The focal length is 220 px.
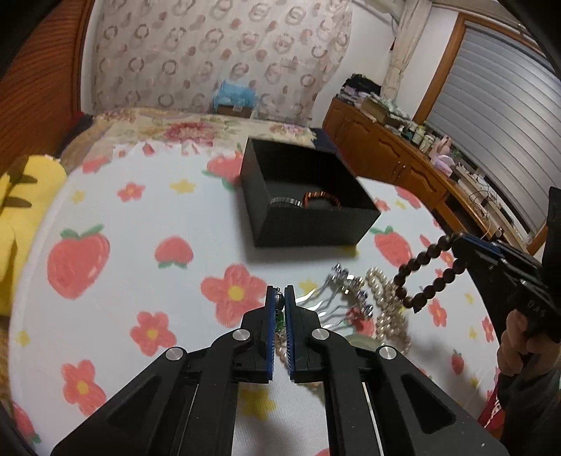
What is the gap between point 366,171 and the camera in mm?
1618

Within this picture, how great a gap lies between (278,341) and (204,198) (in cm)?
17.2

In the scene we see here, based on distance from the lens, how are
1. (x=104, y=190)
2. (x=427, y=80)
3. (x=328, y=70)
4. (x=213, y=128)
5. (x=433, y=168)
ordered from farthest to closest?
(x=328, y=70) → (x=427, y=80) → (x=433, y=168) → (x=213, y=128) → (x=104, y=190)

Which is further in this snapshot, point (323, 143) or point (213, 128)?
point (323, 143)

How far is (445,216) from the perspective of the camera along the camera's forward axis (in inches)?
40.56

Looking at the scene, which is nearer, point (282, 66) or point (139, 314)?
point (139, 314)

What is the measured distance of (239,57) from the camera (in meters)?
1.36

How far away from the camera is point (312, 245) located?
22.9 cm

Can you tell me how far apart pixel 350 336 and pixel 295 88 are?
2.16 meters

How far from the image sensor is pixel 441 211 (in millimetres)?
1050

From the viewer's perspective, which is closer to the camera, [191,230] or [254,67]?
[191,230]

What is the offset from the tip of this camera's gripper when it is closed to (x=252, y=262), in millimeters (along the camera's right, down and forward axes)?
(-25, -13, 66)

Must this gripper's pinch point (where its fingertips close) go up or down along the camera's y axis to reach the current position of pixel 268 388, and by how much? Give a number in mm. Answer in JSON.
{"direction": "down", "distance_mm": 72}

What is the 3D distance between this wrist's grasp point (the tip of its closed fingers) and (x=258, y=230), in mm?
79

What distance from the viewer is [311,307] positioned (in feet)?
0.60

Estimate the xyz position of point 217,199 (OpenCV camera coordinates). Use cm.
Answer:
(-7.2, -4.6, 23.8)

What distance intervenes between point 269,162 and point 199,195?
9.9 centimetres

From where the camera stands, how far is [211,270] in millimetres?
178

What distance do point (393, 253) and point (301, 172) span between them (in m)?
0.17

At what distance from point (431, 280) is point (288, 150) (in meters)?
0.28

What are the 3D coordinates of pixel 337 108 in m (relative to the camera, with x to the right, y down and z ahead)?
(0.589, -1.340, 1.870)

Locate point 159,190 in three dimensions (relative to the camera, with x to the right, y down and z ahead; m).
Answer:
(-0.142, -0.056, 0.220)

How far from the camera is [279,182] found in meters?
0.29

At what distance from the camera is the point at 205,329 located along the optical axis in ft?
0.47

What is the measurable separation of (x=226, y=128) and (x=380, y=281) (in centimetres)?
110.7

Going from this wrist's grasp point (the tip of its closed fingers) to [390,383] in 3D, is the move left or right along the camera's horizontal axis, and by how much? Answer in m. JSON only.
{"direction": "right", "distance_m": 0.034}

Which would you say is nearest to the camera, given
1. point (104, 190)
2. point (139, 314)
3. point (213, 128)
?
point (139, 314)
